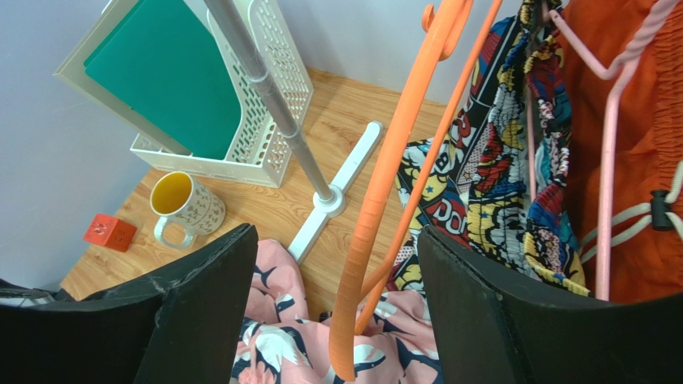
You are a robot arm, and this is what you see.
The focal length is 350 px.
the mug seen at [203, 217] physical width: 13.0 cm
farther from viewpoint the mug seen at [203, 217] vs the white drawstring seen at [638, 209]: the mug
